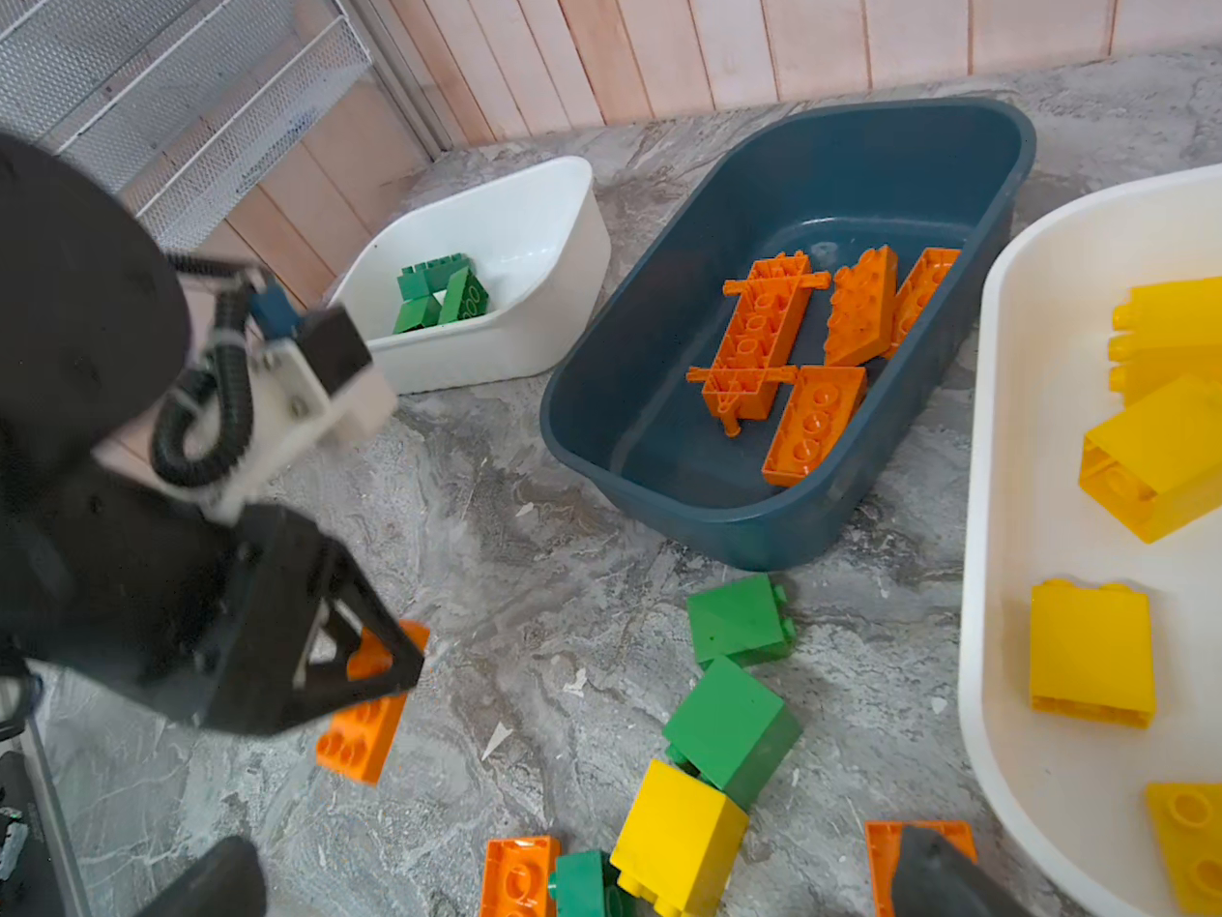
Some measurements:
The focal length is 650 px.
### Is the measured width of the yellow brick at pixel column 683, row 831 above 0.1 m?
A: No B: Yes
A: No

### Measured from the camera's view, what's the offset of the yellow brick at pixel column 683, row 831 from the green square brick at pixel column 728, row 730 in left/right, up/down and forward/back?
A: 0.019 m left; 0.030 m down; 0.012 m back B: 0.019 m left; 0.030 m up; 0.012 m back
A: 0.019 m left; 0.030 m down; 0.012 m back

